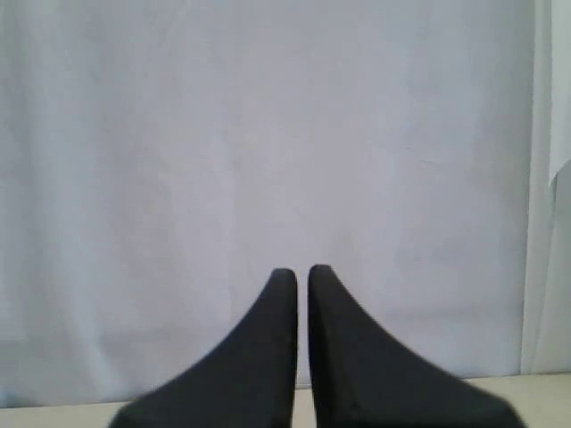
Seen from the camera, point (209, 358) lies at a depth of 7.3 centimetres.
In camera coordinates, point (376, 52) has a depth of 64.9 centimetres.
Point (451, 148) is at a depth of 66.8 centimetres.
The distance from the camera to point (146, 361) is 73.4 centimetres.
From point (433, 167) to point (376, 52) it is 19.2 centimetres.
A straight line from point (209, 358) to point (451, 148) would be 65.8 centimetres long.
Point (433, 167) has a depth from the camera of 67.3 centimetres.
